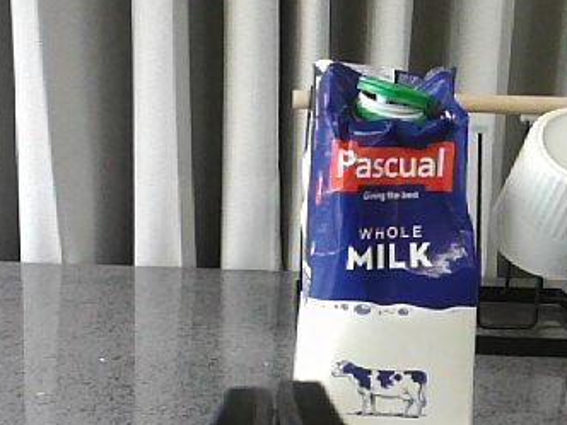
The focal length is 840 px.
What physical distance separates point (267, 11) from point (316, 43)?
0.051m

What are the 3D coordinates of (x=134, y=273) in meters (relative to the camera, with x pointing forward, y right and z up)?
(0.764, -0.136, -0.056)

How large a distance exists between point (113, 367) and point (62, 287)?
0.194 metres

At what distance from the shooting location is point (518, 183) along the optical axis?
569mm

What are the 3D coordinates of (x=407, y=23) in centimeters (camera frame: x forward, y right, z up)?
(73.2, 10.7, 16.4)

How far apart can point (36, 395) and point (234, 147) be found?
0.332 meters

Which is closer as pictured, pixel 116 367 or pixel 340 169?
pixel 340 169

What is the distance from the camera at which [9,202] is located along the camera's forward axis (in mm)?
827

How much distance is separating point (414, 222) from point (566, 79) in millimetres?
494

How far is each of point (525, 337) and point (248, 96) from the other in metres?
0.316

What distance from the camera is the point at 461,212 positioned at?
1.099ft

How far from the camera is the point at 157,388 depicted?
51.0cm

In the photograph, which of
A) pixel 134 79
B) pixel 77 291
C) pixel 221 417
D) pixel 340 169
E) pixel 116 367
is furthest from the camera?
pixel 134 79

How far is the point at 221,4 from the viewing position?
777 mm

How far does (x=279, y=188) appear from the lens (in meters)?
0.775

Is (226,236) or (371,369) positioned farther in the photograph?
(226,236)

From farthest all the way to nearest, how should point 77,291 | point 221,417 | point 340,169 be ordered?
point 77,291
point 340,169
point 221,417

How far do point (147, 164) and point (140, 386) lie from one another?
0.990 ft

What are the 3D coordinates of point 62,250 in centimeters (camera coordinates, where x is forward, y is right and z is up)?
(78.2, -20.5, -3.5)

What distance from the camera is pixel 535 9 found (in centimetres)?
77.3

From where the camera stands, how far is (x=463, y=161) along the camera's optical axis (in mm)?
333

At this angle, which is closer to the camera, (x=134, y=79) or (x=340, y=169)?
(x=340, y=169)

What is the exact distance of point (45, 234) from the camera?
2.570 ft
